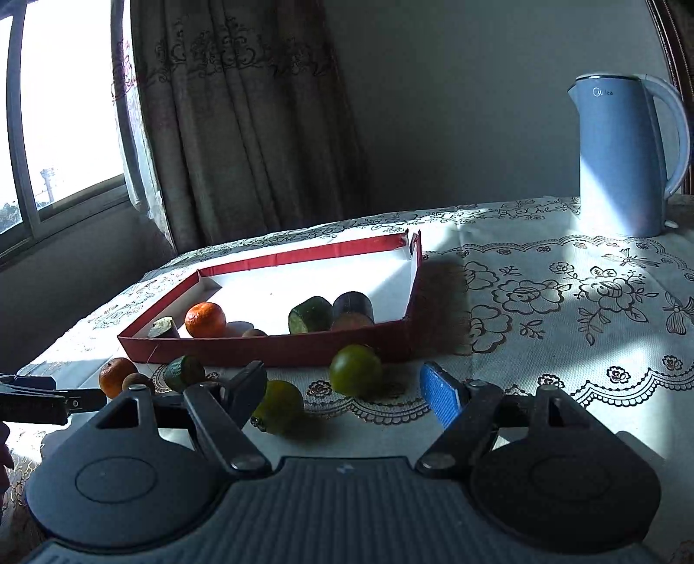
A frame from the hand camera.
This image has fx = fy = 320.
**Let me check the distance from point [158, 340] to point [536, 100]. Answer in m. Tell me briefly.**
Roughly 1.247m in a straight line.

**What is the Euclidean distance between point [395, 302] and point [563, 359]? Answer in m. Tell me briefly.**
Estimated: 0.167m.

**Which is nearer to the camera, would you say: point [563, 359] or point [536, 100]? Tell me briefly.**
Closer: point [563, 359]

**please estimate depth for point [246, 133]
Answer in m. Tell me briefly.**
0.916m, roughly.

